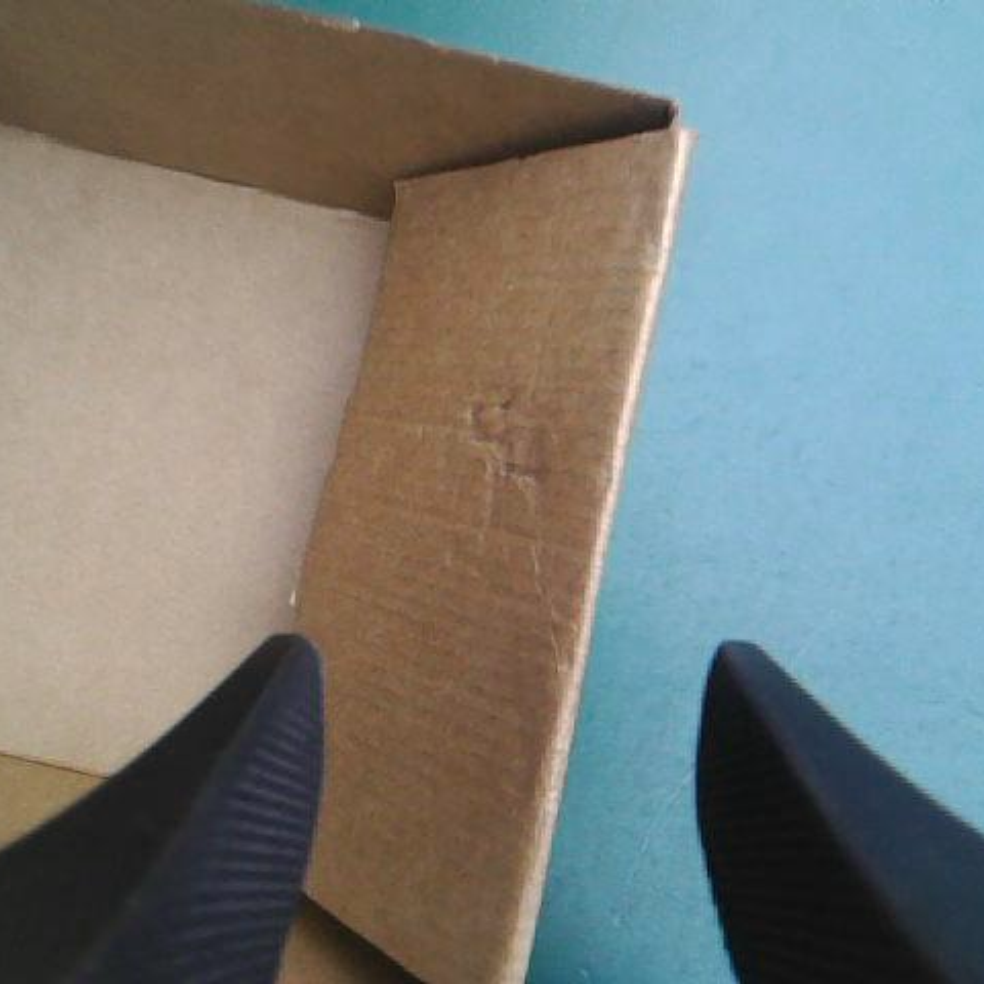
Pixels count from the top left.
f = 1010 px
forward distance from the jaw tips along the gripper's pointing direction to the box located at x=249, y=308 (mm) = 192
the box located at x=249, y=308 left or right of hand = left
